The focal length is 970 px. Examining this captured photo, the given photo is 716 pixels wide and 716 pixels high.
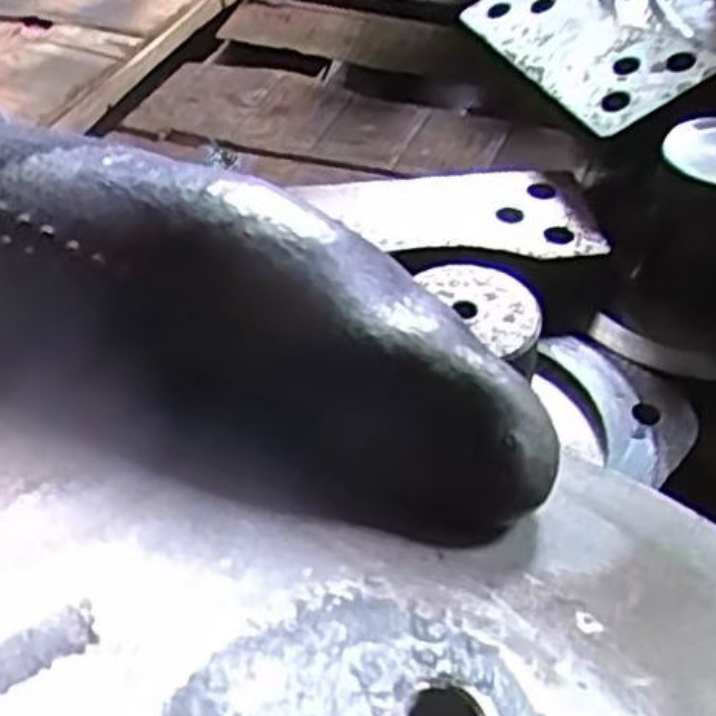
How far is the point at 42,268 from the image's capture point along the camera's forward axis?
5.62 inches

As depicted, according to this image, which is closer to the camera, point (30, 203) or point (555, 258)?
point (30, 203)

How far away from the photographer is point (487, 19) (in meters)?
0.464

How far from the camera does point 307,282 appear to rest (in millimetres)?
137

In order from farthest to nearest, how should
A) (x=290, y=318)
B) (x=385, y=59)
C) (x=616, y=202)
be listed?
(x=385, y=59), (x=616, y=202), (x=290, y=318)

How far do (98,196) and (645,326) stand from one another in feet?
0.924

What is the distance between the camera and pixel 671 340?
37.7 cm

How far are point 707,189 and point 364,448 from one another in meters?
0.259

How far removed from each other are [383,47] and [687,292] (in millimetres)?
281

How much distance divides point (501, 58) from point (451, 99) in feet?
0.233

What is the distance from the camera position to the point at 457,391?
0.439 feet

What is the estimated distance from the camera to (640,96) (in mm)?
387

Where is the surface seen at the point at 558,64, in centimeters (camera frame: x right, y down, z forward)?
(8.8, -12.9, 42.2)

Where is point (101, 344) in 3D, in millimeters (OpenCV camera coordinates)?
(-38, -2, 145)

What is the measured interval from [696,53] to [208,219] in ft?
0.986

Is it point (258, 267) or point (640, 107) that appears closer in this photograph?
point (258, 267)

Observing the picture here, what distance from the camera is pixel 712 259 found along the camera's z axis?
359mm

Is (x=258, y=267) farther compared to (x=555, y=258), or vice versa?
(x=555, y=258)

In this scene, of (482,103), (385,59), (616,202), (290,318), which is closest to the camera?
(290,318)

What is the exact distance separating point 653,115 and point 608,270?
0.206 feet

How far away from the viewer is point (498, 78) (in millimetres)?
459

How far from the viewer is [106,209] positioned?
142mm

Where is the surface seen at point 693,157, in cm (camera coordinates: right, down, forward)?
(12.6, -7.5, 36.1)
